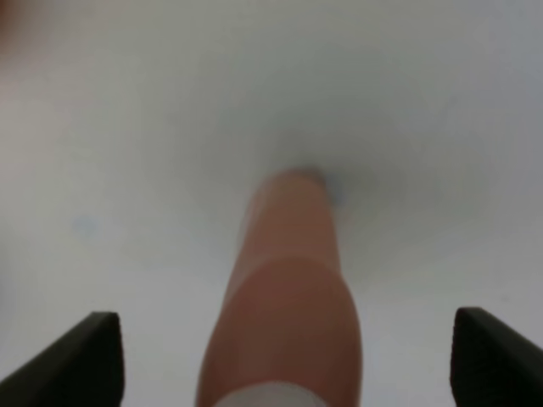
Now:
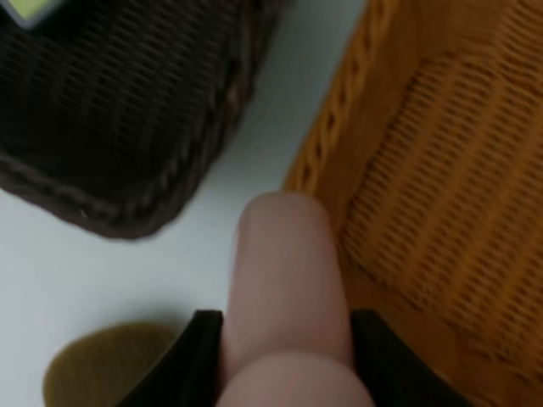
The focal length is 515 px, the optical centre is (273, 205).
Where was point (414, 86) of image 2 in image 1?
out of view
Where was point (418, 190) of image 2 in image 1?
out of view
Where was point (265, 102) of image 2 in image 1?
out of view
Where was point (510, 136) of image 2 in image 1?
out of view
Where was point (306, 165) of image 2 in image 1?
out of view
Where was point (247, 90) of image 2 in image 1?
out of view
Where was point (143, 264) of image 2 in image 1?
out of view
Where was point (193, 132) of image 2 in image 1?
out of view
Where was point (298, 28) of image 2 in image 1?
out of view
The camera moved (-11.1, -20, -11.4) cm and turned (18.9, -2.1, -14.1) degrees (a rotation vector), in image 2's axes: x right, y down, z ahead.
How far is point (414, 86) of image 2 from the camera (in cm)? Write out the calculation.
Match in image 1: out of view, so can't triangulate
Depth ≈ 30.9 cm
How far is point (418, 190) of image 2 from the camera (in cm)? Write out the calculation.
Match in image 1: out of view, so can't triangulate
Depth ≈ 30.5 cm
